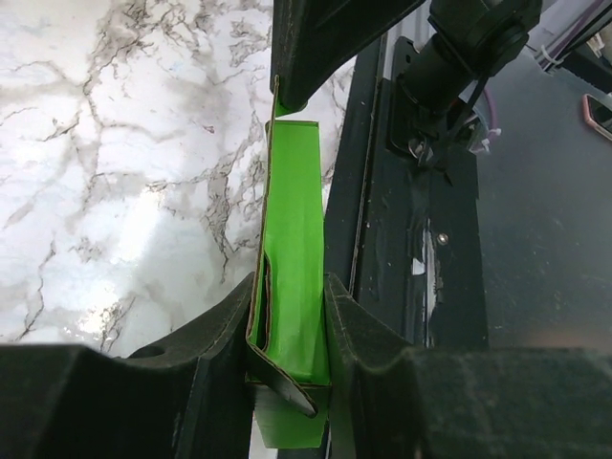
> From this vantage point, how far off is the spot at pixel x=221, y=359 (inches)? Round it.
3 inches.
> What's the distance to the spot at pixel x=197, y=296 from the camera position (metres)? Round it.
0.23 metres.
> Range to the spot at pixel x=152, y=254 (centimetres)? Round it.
23 centimetres.
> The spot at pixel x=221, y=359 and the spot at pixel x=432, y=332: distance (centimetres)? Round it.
25 centimetres.
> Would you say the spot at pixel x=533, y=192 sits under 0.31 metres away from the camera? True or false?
False.
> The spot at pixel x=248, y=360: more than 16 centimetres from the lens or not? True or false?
False.
